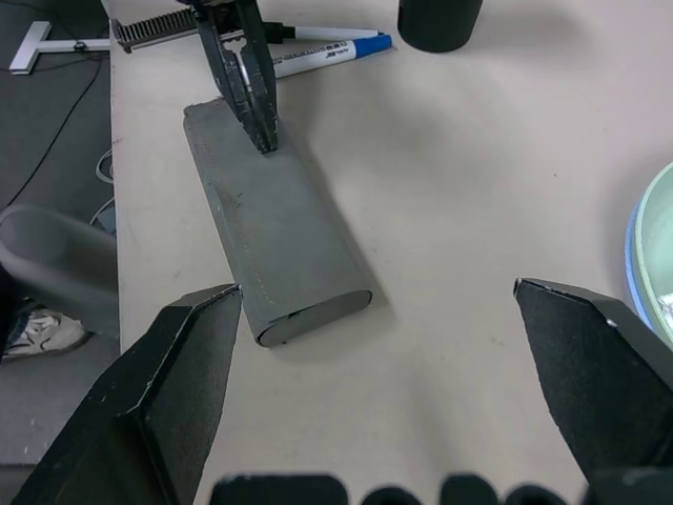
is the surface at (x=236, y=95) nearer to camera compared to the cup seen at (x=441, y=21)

yep

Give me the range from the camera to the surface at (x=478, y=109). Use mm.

approximately 267 millimetres

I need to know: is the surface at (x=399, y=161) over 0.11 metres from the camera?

yep

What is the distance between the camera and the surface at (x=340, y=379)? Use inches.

approximately 7.3 inches

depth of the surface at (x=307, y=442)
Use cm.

approximately 17.1 centimetres

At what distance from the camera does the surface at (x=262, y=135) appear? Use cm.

approximately 22.1 centimetres

